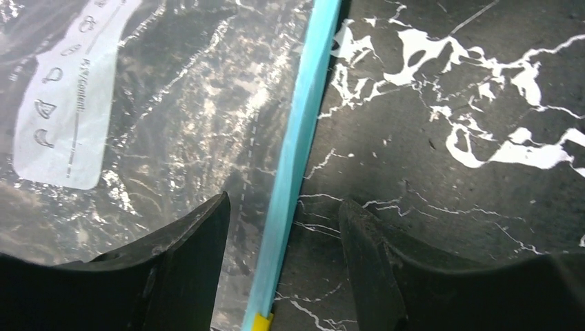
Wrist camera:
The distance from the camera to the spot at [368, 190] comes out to 151 mm.
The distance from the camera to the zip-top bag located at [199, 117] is 170 mm.
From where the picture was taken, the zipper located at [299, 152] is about 154 mm away.
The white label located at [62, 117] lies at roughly 148 mm from the camera.
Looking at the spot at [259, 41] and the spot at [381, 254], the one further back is the spot at [259, 41].
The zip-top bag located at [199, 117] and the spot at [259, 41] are 53 mm apart.
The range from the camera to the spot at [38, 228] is 203 mm.
